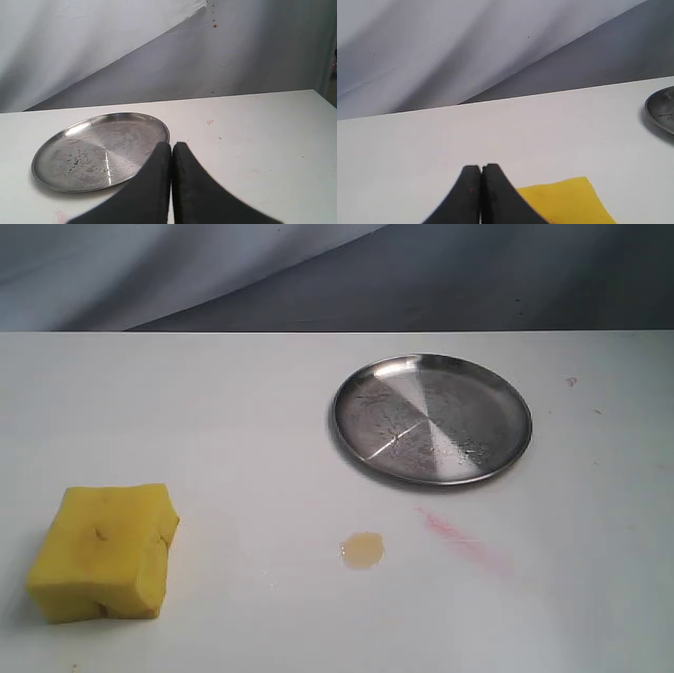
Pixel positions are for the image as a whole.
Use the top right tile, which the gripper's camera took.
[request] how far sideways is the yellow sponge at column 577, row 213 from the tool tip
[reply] right by 7.4 cm
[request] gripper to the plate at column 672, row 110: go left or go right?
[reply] right
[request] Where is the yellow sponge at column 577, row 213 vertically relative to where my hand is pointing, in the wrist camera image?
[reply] down by 8.5 cm
